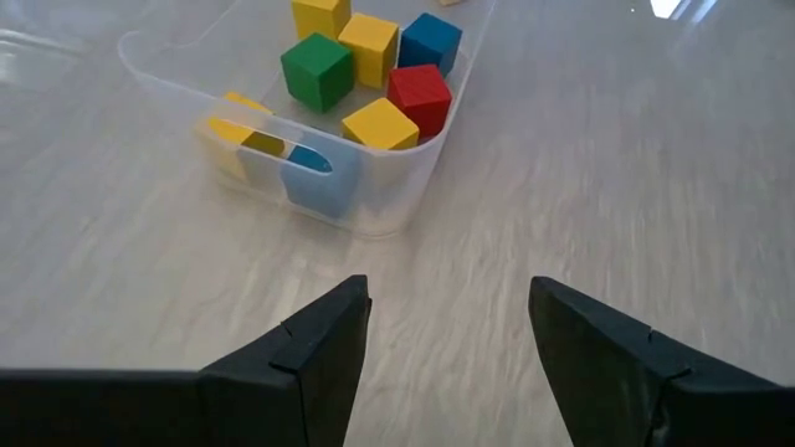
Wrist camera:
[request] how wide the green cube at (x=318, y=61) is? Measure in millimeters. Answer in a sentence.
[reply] Measured across, the green cube at (x=318, y=61) comes to 44 mm.
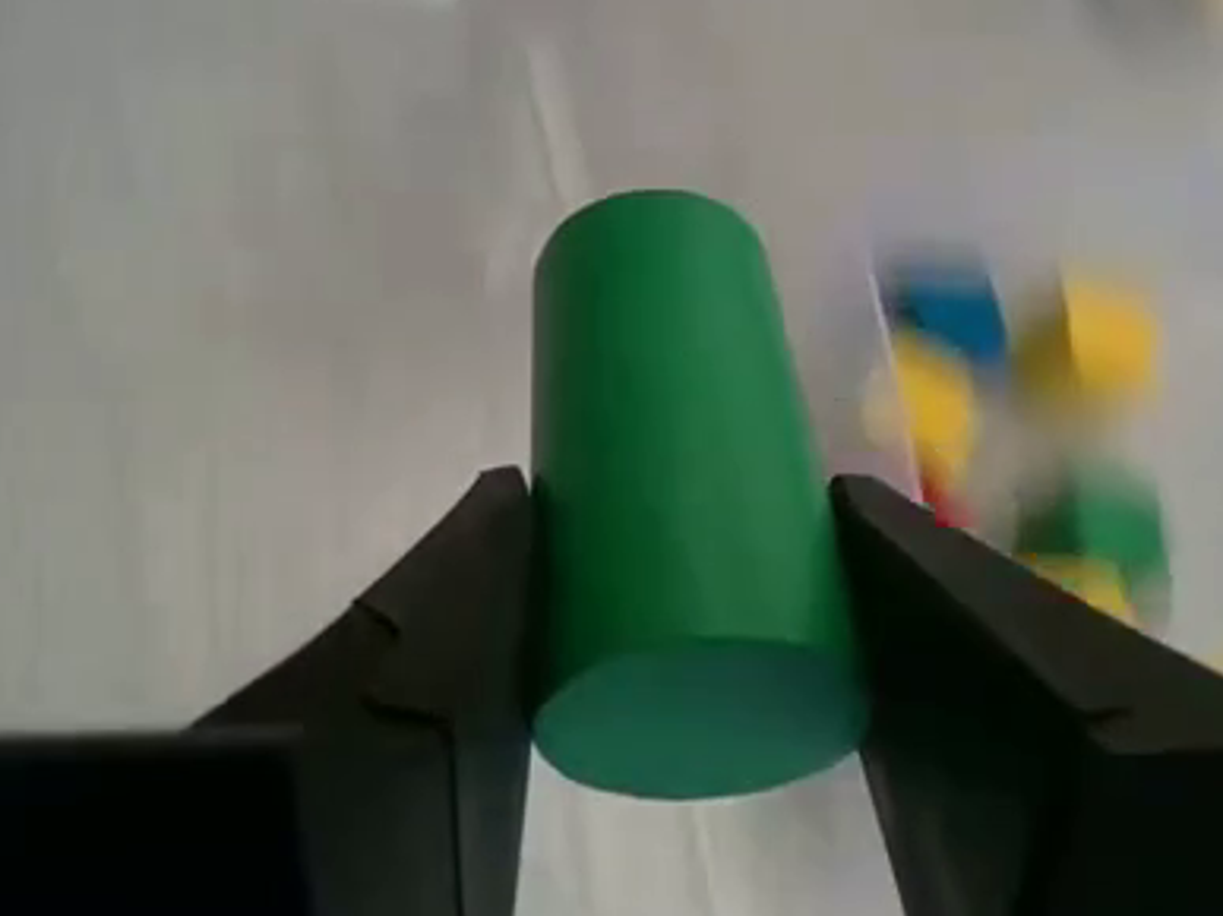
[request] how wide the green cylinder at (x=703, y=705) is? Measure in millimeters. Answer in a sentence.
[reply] Measured across, the green cylinder at (x=703, y=705) comes to 27 mm.
